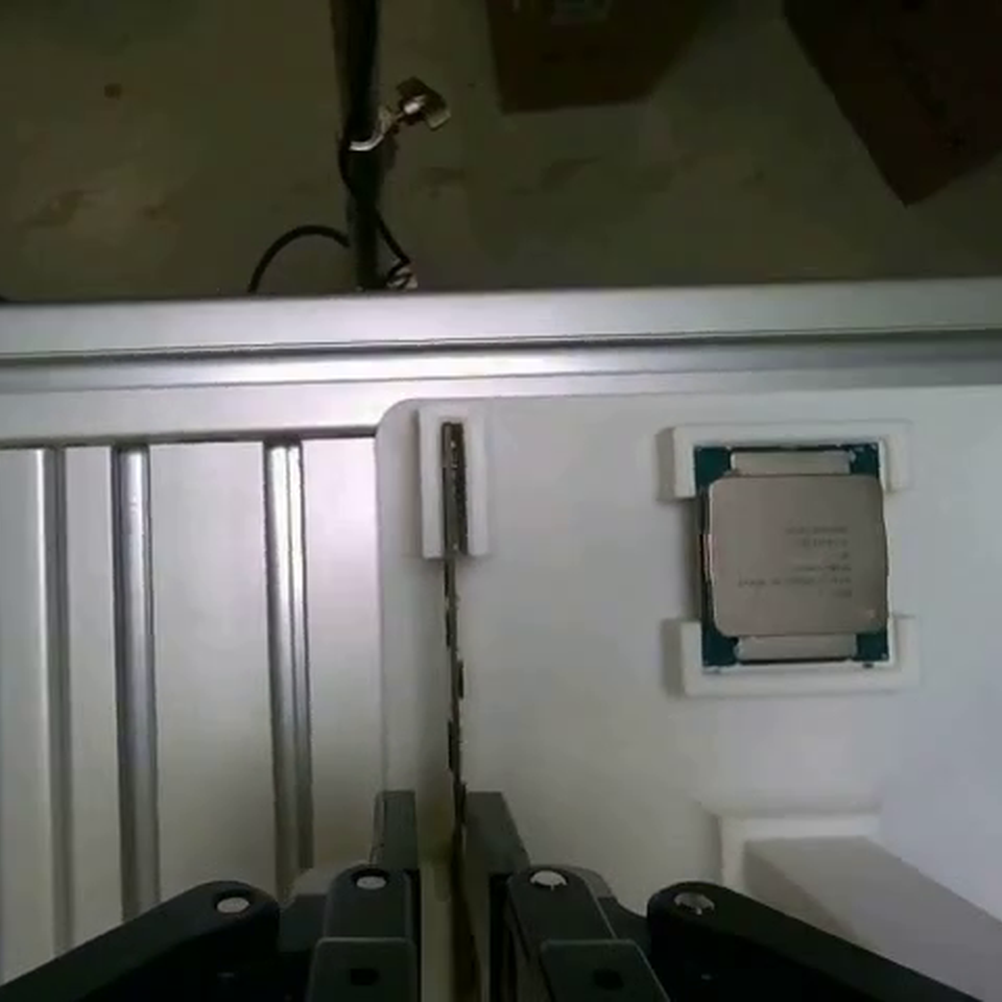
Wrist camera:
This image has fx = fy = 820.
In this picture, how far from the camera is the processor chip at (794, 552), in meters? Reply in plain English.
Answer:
The camera sees the processor chip at (794, 552) at a depth of 0.191 m.
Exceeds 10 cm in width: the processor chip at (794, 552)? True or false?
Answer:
false
